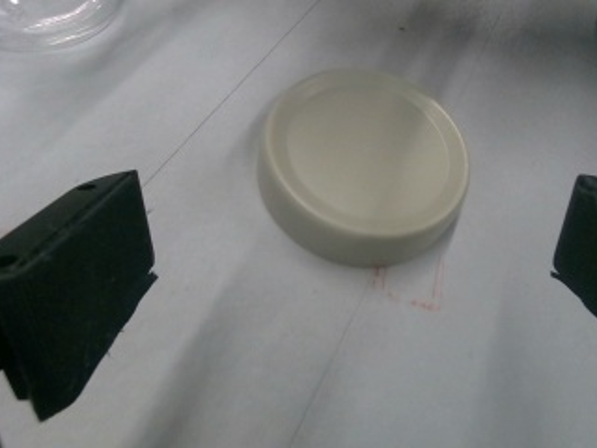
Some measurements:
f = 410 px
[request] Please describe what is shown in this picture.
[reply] A round, cream-coloured lid lies on a white surface marked with thin lines, between two dark gripper fingers, with part of a clear object visible at the upper left.
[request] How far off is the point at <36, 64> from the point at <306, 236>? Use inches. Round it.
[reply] 5 inches
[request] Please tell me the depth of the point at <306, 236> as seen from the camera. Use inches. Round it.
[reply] 6 inches
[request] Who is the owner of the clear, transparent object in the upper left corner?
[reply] The photo cannot show that.
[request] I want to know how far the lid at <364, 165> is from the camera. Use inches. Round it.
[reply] 6 inches
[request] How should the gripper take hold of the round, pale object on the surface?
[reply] By its opposite sides, gently.
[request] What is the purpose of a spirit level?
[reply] A spirit level is used to check whether a surface is exactly horizontal or vertical.
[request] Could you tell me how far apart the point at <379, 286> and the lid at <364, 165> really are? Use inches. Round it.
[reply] 2 inches
